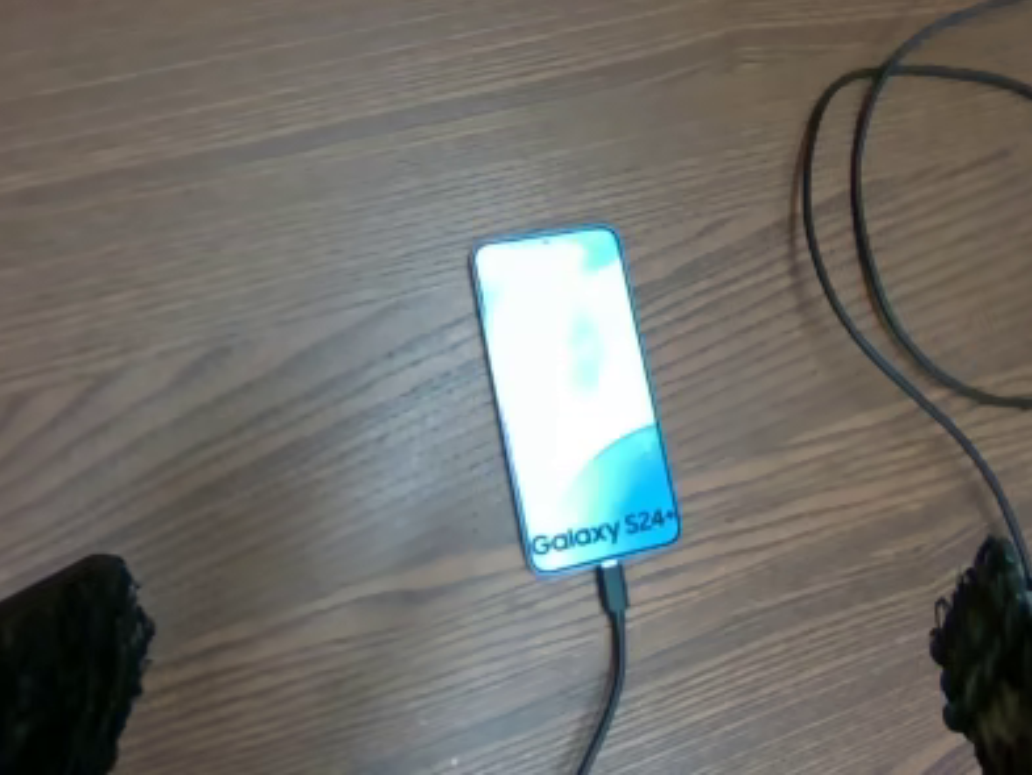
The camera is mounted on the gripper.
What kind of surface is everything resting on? It is a brown surface with a wood-grain pattern.
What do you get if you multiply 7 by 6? 42
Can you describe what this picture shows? A smartphone with a bright screen lies on a brown wood-grain surface with a dark cable plugged into its bottom end, while more dark cable curves along the right side and dark gripper tips show at the lower corners.
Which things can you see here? A smartphone, dark cables and two dark gripper tips.
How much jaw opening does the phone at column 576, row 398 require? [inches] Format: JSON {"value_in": 2.9}
